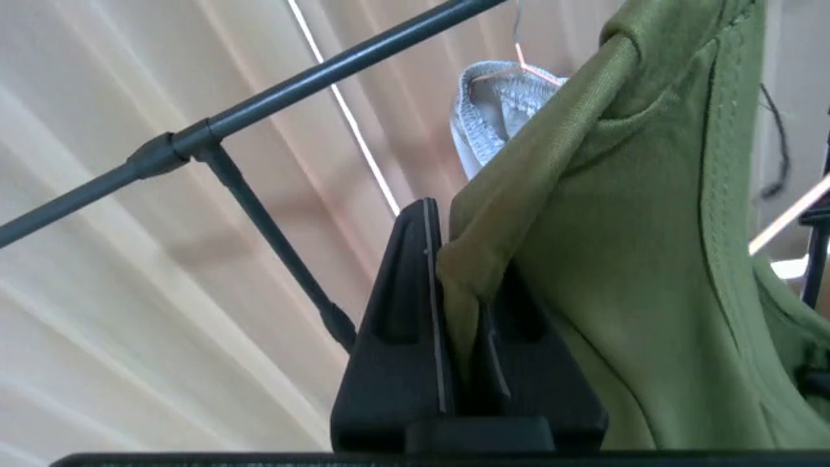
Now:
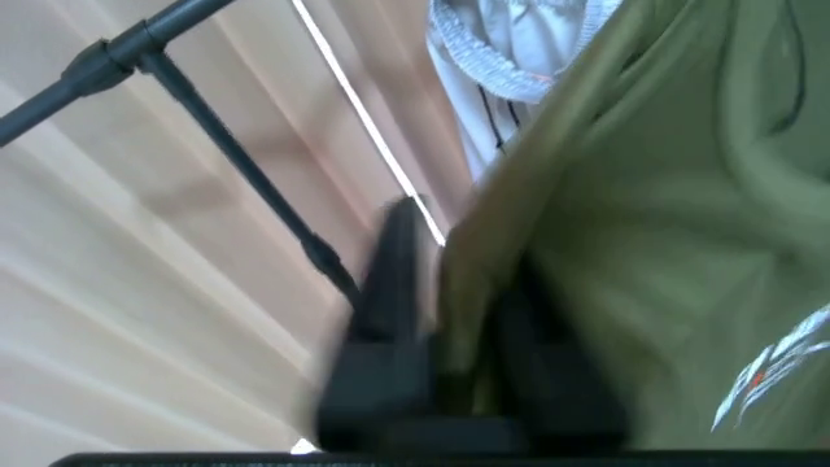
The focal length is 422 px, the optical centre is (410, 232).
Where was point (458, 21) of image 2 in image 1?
[482, 120]
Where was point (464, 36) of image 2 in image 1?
[487, 135]
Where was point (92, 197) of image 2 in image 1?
[119, 245]
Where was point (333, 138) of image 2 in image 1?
[353, 203]
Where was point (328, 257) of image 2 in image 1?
[344, 323]
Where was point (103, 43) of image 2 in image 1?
[169, 134]
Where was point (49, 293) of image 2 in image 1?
[63, 331]
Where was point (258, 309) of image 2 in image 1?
[262, 355]
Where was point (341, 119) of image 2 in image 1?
[361, 186]
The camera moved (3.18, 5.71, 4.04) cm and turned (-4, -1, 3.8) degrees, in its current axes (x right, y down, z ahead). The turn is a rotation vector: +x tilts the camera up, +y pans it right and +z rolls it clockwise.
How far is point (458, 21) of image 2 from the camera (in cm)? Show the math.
Match in image 1: (482, 120)
Lens distortion: small
Corrected for the turn = (482, 120) rotated by (4, 1, -3.8) degrees = (482, 83)
Shift in y = 83 - 21 = 62 px
Pixels from centre = 83 - 232 = -149 px
Depth = (focal length * move down - pixels from centre * move ahead) / shift = (422 * 5.71 - (-149) * 4.04) / 62 = (2409.62 - (-601.96)) / 62 = 3011.58 / 62 = 48.6 cm
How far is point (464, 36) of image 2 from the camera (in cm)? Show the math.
Match in image 1: (487, 135)
Lens distortion: small
Corrected for the turn = (487, 135) rotated by (4, 1, -3.8) degrees = (488, 98)
Shift in y = 98 - 36 = 62 px
Pixels from centre = 98 - 232 = -134 px
Depth = (focal length * move down - pixels from centre * move ahead) / shift = (422 * 5.71 - (-134) * 4.04) / 62 = (2409.62 - (-541.36)) / 62 = 2950.98 / 62 = 47.6 cm
